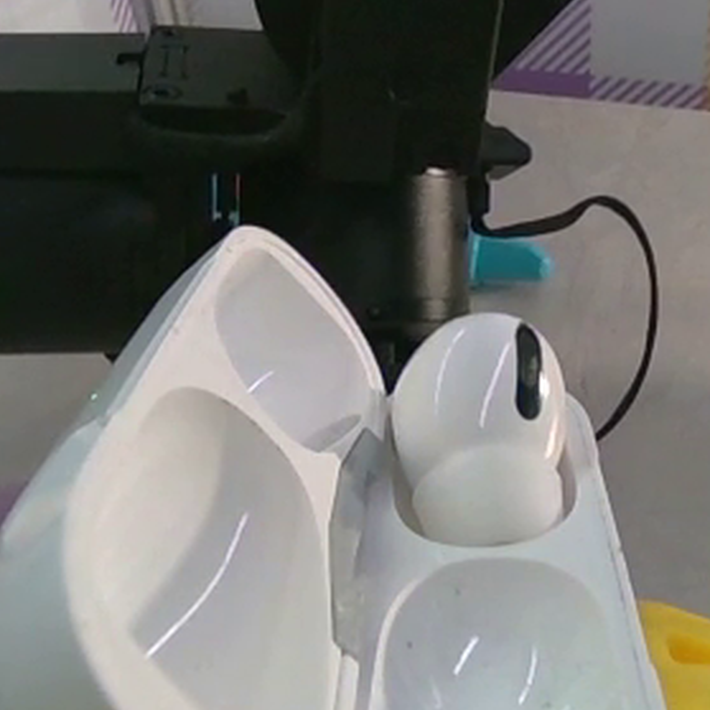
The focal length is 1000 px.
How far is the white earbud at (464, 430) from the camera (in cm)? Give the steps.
True size ~ 1.5 cm
Endpoints: (393, 430), (566, 430)
Size in the image = 566 - 393 = 173 px
Depth = focal length * true size / size in the image = 1000 * 1.5 / 173 = 8.7 cm
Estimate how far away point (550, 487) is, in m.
0.08
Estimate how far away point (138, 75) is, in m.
0.21
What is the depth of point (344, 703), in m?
0.06
